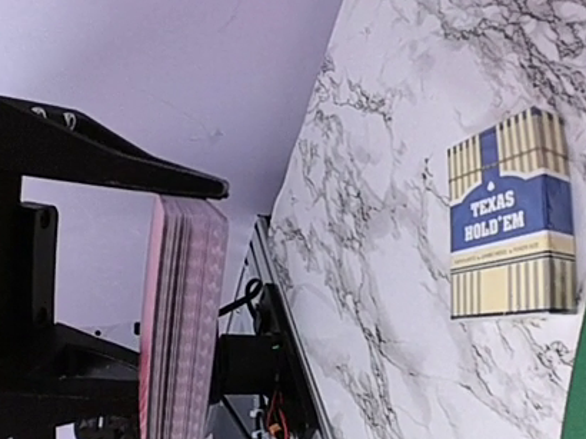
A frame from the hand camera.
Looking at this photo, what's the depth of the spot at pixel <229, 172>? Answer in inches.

24.2 in.

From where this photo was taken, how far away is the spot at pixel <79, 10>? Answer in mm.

463 mm.

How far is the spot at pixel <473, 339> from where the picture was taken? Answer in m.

0.238 m.

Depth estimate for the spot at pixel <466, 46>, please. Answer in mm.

275 mm.

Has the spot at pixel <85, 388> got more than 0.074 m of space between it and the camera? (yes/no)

Yes.

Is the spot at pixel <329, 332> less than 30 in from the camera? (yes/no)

Yes.

